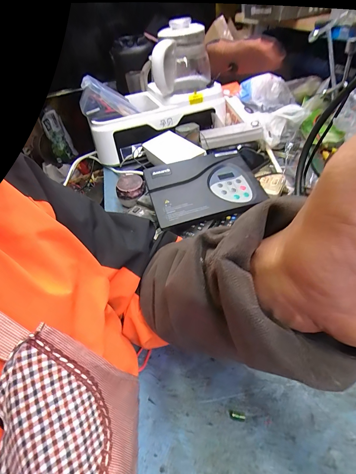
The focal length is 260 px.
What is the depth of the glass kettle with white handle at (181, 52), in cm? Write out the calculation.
Edges: (181, 17), (180, 93)
Actual size ≈ 18.0 cm
Size in the image = √((181 − 180)² + (93 − 17)²) = 76 px
Depth = focal length × actual size / size in the image = 260 × 18.0 / 76 = 61.6 cm
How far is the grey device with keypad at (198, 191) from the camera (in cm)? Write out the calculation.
Edges: (151, 201), (254, 175)
Actual size ≈ 20.0 cm
Size in the image = √((254 − 151)² + (201 − 175)²) = 106 px
Depth = focal length × actual size / size in the image = 260 × 20.0 / 106 = 49.1 cm
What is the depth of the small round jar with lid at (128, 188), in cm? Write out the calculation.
Edges: (115, 186), (145, 186)
Actual size ≈ 6.4 cm
Size in the image = 145 − 115 = 30 px
Depth = focal length × actual size / size in the image = 260 × 6.4 / 30 = 55.5 cm
